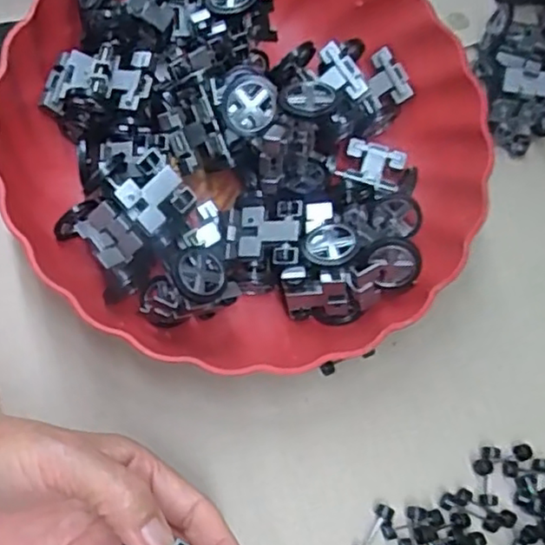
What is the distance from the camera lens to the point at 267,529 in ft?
0.994

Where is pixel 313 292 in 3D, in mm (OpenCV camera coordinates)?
(19, 11, 323)

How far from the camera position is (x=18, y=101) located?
1.088ft

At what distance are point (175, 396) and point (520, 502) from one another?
184 millimetres

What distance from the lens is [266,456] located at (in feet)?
1.035

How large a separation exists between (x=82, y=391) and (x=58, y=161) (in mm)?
133

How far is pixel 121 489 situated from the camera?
8.72 inches

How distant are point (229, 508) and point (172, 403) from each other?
6.1 cm

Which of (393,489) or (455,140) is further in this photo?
(455,140)

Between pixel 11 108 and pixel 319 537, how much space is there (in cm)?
27.0

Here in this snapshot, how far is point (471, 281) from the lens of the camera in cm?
37.1

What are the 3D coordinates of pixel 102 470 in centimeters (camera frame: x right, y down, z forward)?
(-6.4, 7.5, 22.4)

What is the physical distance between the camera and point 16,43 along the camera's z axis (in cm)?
32.1

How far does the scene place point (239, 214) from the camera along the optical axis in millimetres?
335

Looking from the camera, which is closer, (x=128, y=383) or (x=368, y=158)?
(x=128, y=383)

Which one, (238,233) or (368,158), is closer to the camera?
(238,233)

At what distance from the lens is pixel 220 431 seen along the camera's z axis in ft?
1.042

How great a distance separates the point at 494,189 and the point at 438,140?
47 millimetres

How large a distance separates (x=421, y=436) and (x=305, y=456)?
0.064 meters

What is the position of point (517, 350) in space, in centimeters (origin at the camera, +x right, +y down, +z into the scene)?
(13.2, 4.5, 36.6)

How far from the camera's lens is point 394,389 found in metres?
0.345
